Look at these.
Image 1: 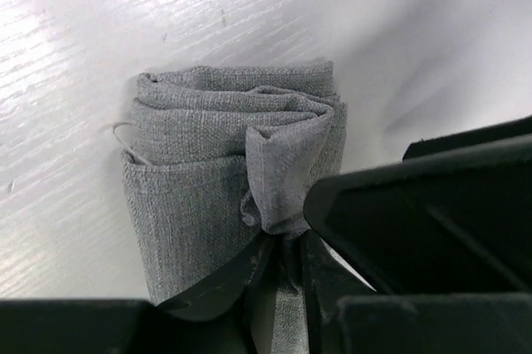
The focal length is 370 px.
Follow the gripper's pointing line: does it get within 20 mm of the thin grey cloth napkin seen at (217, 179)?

No

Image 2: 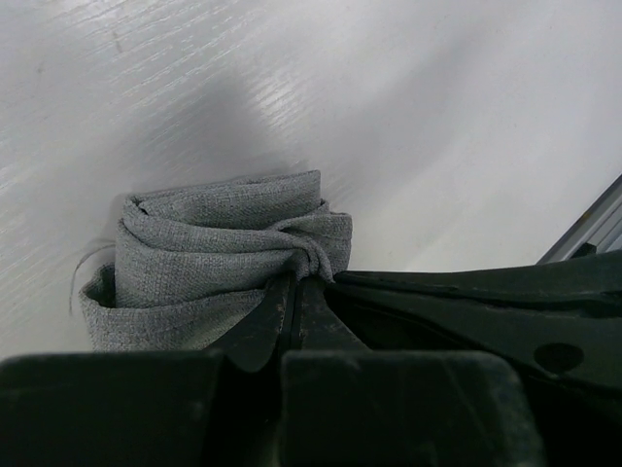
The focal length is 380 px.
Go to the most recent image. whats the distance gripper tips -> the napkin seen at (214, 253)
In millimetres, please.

37 mm

